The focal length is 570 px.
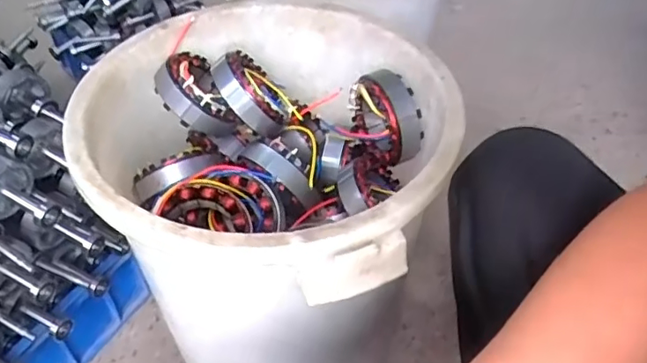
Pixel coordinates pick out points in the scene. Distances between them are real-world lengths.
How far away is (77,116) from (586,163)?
1.641 ft

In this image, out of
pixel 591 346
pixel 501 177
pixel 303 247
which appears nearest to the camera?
pixel 591 346

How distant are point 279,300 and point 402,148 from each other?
0.796 ft

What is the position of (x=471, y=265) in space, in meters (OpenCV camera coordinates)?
(0.146, 0.083, 0.568)

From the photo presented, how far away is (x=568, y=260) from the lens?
409 mm

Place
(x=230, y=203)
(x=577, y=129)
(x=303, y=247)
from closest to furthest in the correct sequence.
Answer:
(x=303, y=247) < (x=230, y=203) < (x=577, y=129)

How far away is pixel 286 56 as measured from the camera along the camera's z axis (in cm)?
78.2

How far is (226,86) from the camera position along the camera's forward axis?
66.2 cm

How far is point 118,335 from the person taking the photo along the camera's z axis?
93.8cm

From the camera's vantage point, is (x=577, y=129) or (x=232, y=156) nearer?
(x=232, y=156)

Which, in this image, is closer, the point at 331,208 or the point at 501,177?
the point at 501,177

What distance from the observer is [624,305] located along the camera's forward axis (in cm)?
37.1

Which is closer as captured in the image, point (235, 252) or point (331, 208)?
point (235, 252)

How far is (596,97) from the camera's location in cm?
133.0

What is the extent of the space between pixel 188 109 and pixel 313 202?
181mm

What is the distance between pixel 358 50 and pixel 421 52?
10.6 cm

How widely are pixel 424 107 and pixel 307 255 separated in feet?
0.90

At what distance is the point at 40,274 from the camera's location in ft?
2.59

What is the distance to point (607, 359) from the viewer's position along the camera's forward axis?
14.66 inches

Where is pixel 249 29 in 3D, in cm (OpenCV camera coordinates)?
(-10.0, -20.4, 76.5)

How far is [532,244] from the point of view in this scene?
1.815 feet

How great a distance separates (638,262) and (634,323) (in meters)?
0.04

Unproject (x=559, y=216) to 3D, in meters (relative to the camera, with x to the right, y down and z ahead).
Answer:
(0.221, 0.033, 0.539)
